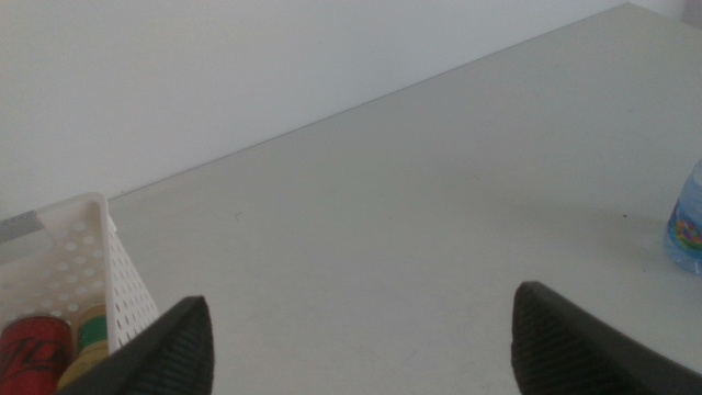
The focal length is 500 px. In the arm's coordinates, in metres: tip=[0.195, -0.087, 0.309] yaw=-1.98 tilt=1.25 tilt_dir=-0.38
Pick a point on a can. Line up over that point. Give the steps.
Can: pixel (31, 349)
Where the gripper would land: below the image
Offset right in the image ≈ -0.283 m
Offset up in the image ≈ 0.160 m
Image right, in the arm's axes = (cos(yaw), sin(yaw)) = (cos(-1.98), sin(-1.98)) = (-0.398, -0.917)
Image up, in the arm's axes = (-sin(yaw), cos(yaw)) = (0.917, -0.398)
Move = offset right × image right + offset up × image up = -0.283 × (-0.398, -0.917) + 0.160 × (0.917, -0.398) = (0.259, 0.196) m
New position = tip + move = (0.195, -0.087) + (0.259, 0.196) = (0.454, 0.109) m
Distance to move = √(0.259² + 0.196²) = 0.325 m
Already lined up (within 0.02 m)? 0.325 ≥ 0.02, so no
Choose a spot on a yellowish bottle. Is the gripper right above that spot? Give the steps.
Yellowish bottle: pixel (90, 331)
Where the gripper would land: below the image
Offset right in the image ≈ -0.246 m
Offset up in the image ≈ 0.179 m
Image right, in the arm's axes = (cos(yaw), sin(yaw)) = (cos(-1.98), sin(-1.98)) = (-0.398, -0.917)
Image up, in the arm's axes = (-sin(yaw), cos(yaw)) = (0.917, -0.398)
Move = offset right × image right + offset up × image up = -0.246 × (-0.398, -0.917) + 0.179 × (0.917, -0.398) = (0.262, 0.154) m
New position = tip + move = (0.195, -0.087) + (0.262, 0.154) = (0.457, 0.067) m
Distance to move = √(0.262² + 0.154²) = 0.304 m
Lined up (within 0.02 m)? 0.304 ≥ 0.02, so no
